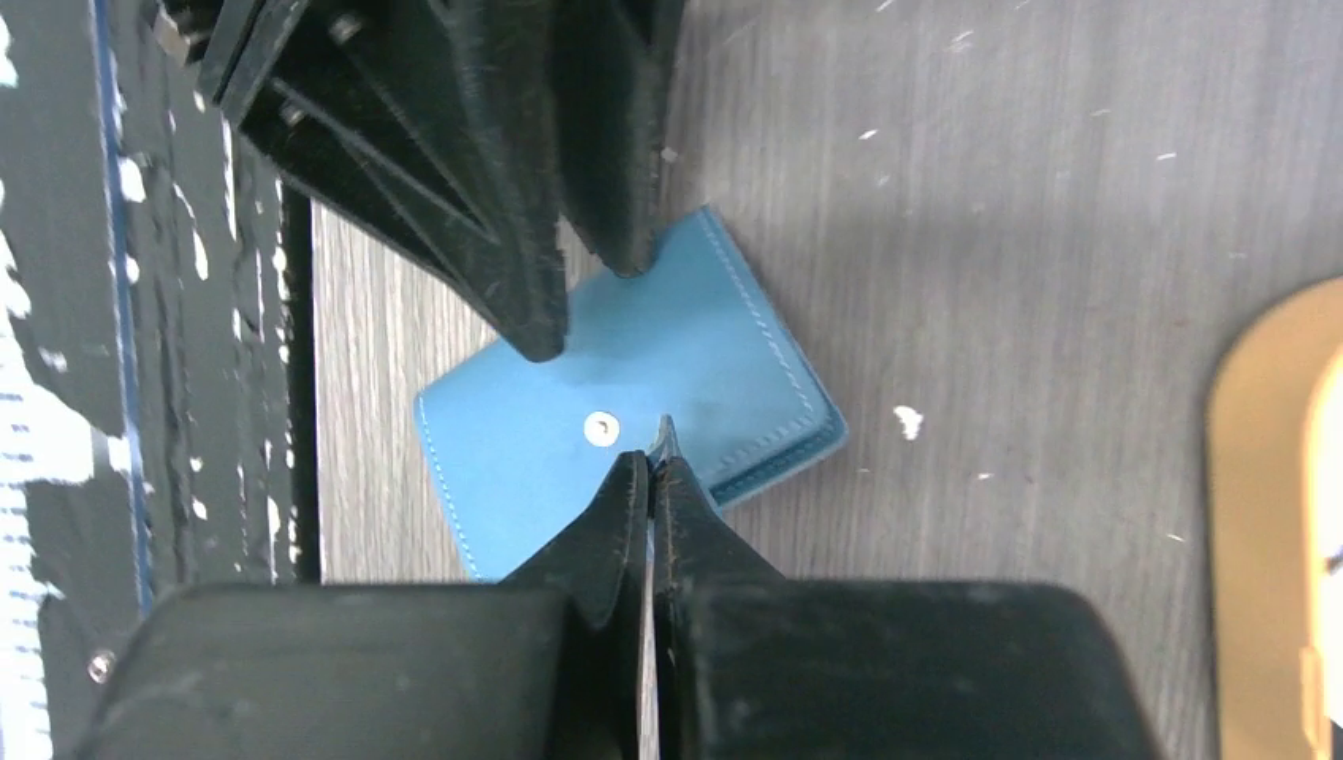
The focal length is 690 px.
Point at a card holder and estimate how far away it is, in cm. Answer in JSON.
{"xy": [683, 349], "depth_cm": 17.4}
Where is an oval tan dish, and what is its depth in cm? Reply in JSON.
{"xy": [1275, 407], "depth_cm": 15.7}
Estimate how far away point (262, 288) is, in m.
0.224
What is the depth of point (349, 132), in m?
0.122
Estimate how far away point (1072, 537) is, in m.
0.199
